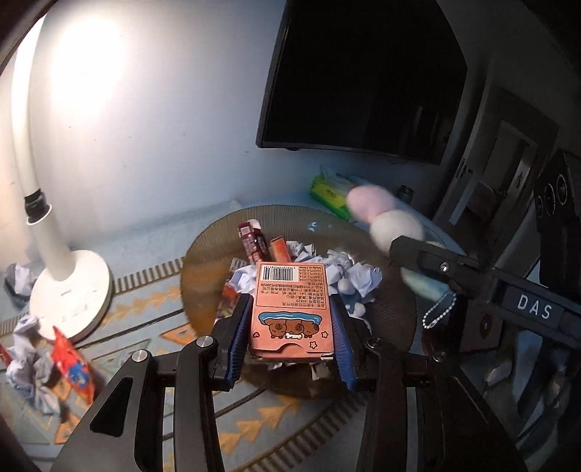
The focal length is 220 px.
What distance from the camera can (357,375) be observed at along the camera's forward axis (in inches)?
2.53

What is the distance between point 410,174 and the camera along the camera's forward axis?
91.8cm

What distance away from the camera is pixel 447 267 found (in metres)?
0.10

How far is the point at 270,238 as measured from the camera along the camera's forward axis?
29.5 centimetres

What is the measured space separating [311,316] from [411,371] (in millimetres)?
57

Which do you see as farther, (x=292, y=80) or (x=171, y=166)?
(x=171, y=166)

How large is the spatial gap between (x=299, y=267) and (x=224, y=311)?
0.346ft

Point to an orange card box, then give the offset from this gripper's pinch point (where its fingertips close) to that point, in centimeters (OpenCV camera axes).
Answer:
(290, 312), offset (0.2, 0.0, -2.3)

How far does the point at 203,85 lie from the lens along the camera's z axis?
0.856 feet

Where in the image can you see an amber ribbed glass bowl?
[203,261]

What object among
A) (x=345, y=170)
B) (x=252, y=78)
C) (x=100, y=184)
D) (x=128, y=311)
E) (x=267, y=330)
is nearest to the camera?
(x=267, y=330)

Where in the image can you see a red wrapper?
(69, 359)

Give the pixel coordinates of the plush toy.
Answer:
[395, 225]

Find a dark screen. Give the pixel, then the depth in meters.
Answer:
(363, 73), 0.280 meters

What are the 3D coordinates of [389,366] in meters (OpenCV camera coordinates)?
(0.035, 0.043, 0.063)

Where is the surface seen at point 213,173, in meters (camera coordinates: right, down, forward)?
(-0.134, -0.124, 0.373)

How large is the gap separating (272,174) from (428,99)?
0.49m

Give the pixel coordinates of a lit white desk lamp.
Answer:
(69,290)

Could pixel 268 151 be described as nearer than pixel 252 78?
No

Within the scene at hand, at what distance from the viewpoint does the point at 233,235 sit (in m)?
0.27

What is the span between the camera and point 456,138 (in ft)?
3.05

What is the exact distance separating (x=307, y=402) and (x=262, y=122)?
343mm

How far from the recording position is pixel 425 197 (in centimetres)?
128.3
